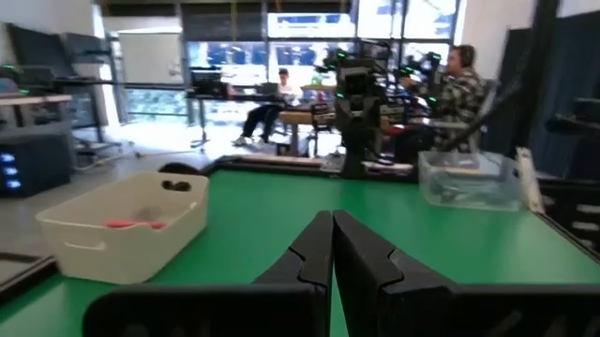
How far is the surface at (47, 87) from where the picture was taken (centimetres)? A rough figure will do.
324 centimetres
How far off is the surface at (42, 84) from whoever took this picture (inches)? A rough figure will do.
126 inches
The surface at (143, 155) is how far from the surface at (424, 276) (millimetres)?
4400 millimetres
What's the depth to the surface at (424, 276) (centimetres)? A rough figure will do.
6 centimetres
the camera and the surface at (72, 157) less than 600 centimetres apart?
yes
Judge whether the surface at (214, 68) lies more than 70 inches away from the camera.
yes
